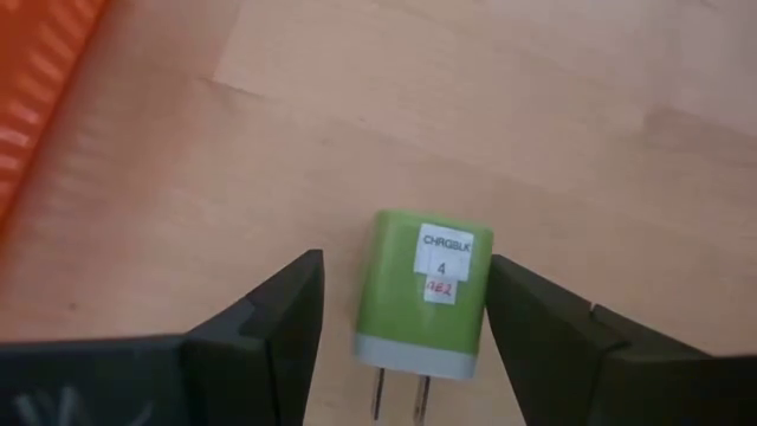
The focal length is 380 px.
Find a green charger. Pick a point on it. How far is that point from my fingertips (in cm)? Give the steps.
Where the fingertips would meet: pixel (415, 276), depth ≈ 10.9 cm
Green charger: pixel (427, 272), depth ≈ 9.3 cm
Forward = object depth - fingertip depth = 9.3 - 10.9 = -1.6 cm
Right of the fingertips ≈ 0.1 cm
Down from the fingertips ≈ -0.4 cm
Straight-line distance = √(forward² + right² + down²) = √((-1.6)² + 0.1² + (-0.4)²) = 1.7 cm
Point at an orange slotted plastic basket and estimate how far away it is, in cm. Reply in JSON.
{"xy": [45, 25], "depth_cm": 9.6}
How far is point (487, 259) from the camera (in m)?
0.10
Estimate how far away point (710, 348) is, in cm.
13.0
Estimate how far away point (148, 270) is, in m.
0.11
